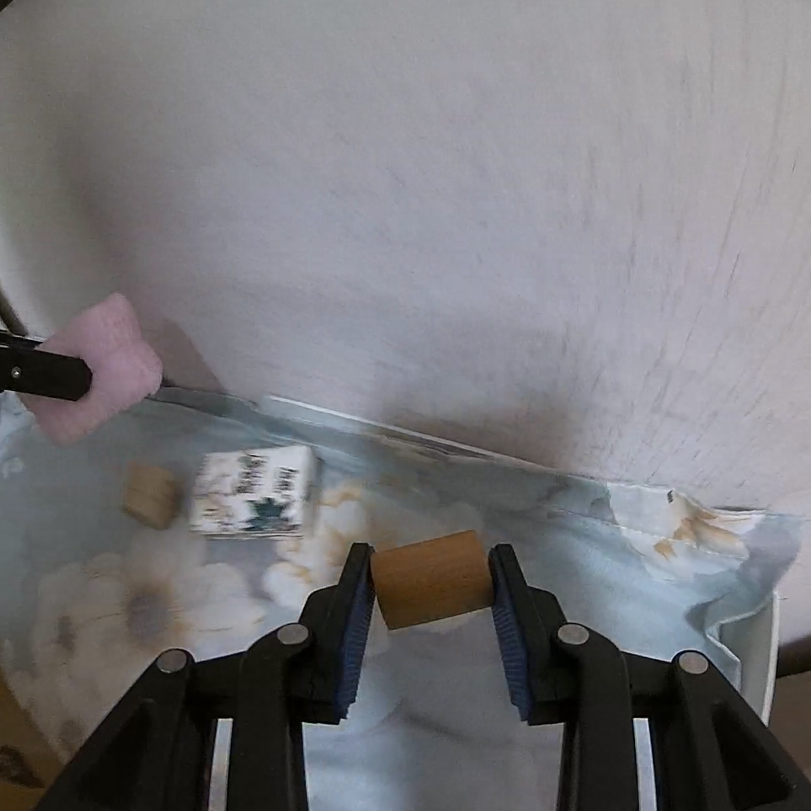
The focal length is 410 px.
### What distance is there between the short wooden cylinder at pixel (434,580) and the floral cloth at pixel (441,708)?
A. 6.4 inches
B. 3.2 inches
B

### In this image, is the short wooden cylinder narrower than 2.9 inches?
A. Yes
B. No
A

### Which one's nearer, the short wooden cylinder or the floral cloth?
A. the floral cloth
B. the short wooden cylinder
B

